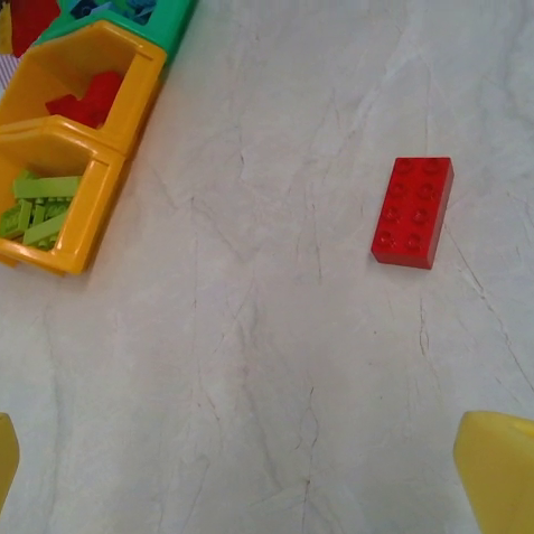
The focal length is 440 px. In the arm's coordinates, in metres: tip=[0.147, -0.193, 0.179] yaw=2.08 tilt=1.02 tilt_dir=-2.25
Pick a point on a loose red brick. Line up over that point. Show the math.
Loose red brick: at (414, 212)
Where the gripper would land: (405, 463)
Error right in the image ≈ 0.031 m
Error up in the image ≈ 0.130 m
Image right, in the arm's axes = (cos(yaw), sin(yaw)) = (cos(2.08), sin(2.08)) = (-0.487, 0.873)
Image up, in the arm's axes = (-sin(yaw), cos(yaw)) = (-0.873, -0.487)
Move = error right * image right + error up * image up = 0.031 * (-0.487, 0.873) + 0.130 * (-0.873, -0.487) = (-0.129, -0.036) m
Goal = tip + move = (0.147, -0.193) + (-0.129, -0.036) = (0.018, -0.229) m
Length of the move = sqrt((-0.129)^2 + (-0.036)^2) = 0.134 m
Lined up before moving (within 0.02 m)? 0.134 >= 0.02, so no
